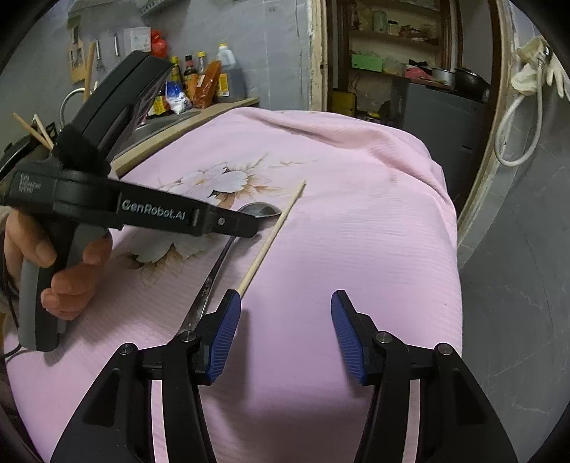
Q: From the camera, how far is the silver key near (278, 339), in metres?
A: not in the image
